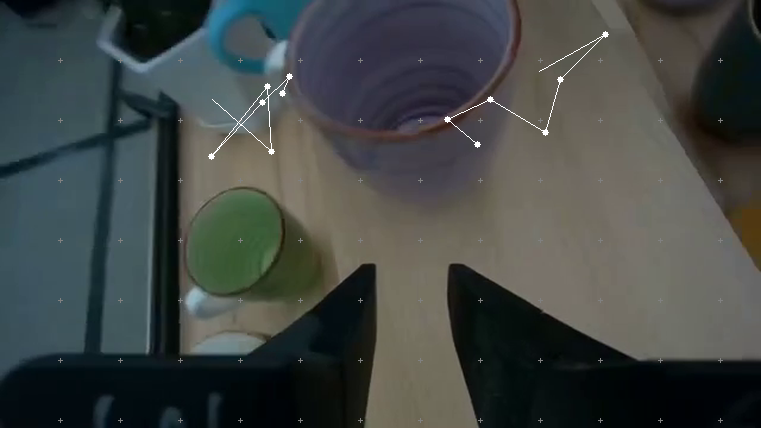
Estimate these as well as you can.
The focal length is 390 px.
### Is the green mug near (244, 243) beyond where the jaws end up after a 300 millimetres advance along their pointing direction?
no

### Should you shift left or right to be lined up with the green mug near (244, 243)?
left

